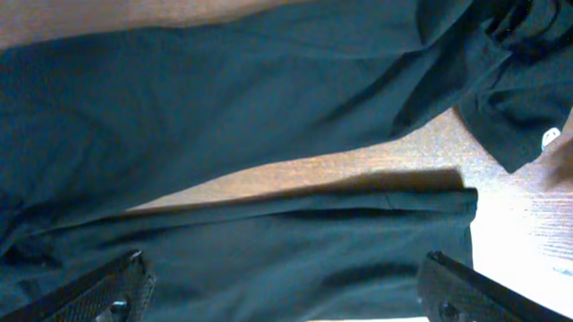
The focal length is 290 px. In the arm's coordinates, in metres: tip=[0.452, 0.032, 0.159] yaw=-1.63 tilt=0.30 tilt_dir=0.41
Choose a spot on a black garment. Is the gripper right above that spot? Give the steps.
Black garment: pixel (301, 258)
Where the gripper would land: (311, 170)
Offset right in the image ≈ -0.007 m
Offset up in the image ≈ -0.083 m
Image right, in the arm's axes = (cos(yaw), sin(yaw)) = (cos(-1.63), sin(-1.63)) = (-0.059, -0.998)
Image up, in the arm's axes = (-sin(yaw), cos(yaw)) = (0.998, -0.059)
Move = offset right * image right + offset up * image up = -0.007 * (-0.059, -0.998) + (-0.083) * (0.998, -0.059) = (-0.082, 0.012) m
New position = tip + move = (0.452, 0.032) + (-0.082, 0.012) = (0.370, 0.044) m
Length of the move = sqrt((-0.082)^2 + 0.012^2) = 0.083 m
Lined up (within 0.02 m)? 0.083 >= 0.02, so no
